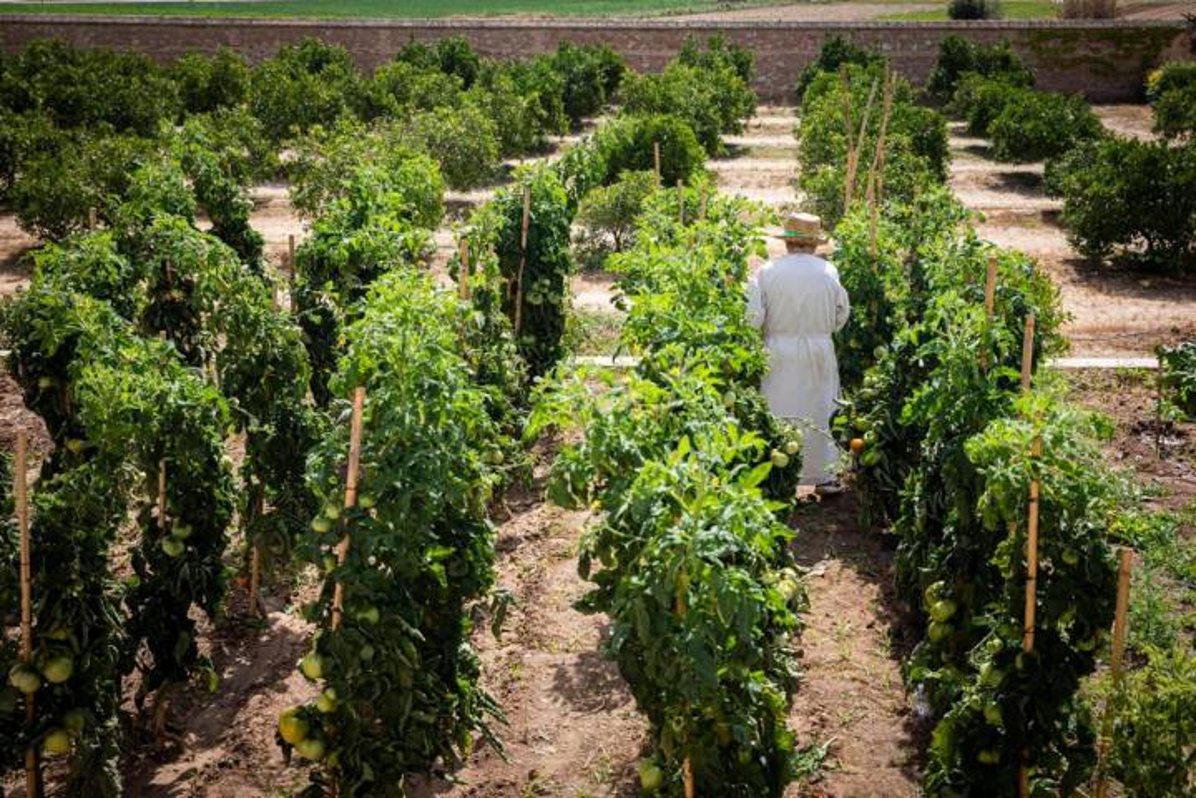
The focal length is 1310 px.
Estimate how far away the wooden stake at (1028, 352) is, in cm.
527.3
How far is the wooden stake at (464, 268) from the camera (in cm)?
729.5
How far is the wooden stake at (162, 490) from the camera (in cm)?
556.1
